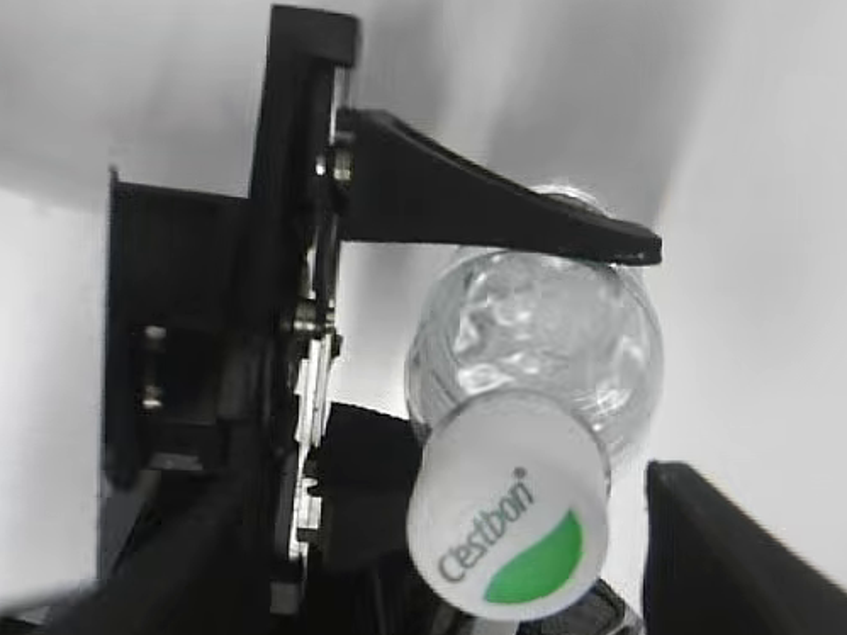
Q1. Could you tell me how far to the left or right the bottle at (537, 345) is from the fingers?
A1. Right by 0.02 m

Q2. Is the arm lined up on the cap at (511, 513), give or take 0.02 m? Reply YES or NO.
A2. YES

Q3. Question for the scene: gripper goes 0.04 m ahead in its facing direction — is the bottle at (537, 345) still beyond it? Reply YES or NO.
A3. YES

